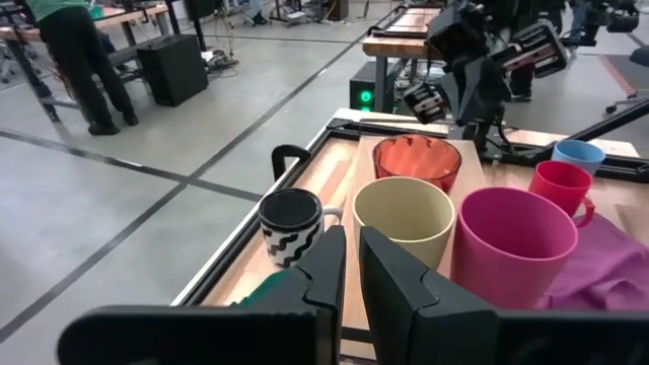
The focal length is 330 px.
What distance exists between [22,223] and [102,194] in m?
0.455

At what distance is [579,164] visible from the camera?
583 millimetres

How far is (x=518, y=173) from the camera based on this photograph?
724 mm

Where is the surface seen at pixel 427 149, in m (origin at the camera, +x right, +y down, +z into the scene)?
(0.108, -0.038, 0.351)

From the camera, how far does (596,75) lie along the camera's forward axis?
11.132 feet

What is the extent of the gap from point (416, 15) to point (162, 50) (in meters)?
2.326

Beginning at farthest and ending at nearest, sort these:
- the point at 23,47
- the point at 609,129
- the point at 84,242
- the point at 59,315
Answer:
the point at 23,47 → the point at 84,242 → the point at 59,315 → the point at 609,129

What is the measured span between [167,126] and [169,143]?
36.0 centimetres

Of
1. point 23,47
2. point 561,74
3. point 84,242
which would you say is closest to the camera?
point 84,242

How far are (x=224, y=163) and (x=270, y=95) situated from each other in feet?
4.169

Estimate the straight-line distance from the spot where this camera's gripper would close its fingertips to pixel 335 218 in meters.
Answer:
0.527

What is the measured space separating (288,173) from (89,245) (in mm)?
1703

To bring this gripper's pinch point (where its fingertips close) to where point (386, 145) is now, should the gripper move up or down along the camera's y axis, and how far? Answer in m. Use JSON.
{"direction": "up", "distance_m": 0.061}

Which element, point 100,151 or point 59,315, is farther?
point 100,151

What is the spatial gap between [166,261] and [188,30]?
3.702m

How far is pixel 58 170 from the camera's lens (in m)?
2.498

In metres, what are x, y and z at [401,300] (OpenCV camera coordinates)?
(0.015, 0.023, 0.064)

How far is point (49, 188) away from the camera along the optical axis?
2320 mm

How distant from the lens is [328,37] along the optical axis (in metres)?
5.240

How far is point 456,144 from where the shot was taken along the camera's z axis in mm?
562

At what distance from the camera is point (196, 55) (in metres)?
3.455

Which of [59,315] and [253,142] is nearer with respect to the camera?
[59,315]

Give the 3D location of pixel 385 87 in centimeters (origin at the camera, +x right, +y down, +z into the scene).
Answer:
(37.1, -61.2, 205.9)

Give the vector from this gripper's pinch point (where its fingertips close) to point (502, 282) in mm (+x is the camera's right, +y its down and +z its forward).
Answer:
(109, 47, 112)

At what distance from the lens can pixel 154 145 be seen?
2.719 meters

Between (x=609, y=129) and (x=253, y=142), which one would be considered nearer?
(x=609, y=129)

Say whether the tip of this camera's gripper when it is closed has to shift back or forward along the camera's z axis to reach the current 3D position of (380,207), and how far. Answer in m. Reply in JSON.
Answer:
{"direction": "forward", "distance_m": 0.174}
